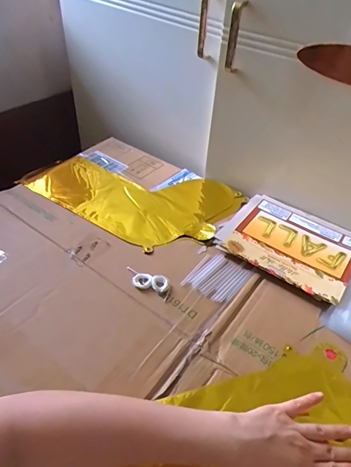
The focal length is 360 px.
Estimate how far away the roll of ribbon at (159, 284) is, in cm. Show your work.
Edge pixels: (151, 284), (169, 284)
True size ≈ 2.8 cm
Apparent size = 169 - 151 = 18 px
Depth = focal length * true size / apparent size = 360 * 2.8 / 18 = 56.0 cm
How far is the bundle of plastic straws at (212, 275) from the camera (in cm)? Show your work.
Edge pixels: (195, 266), (238, 291)
True size ≈ 7.7 cm
Apparent size = sqrt((238 - 195)^2 + (291 - 266)^2) = 50 px
Depth = focal length * true size / apparent size = 360 * 7.7 / 50 = 55.4 cm
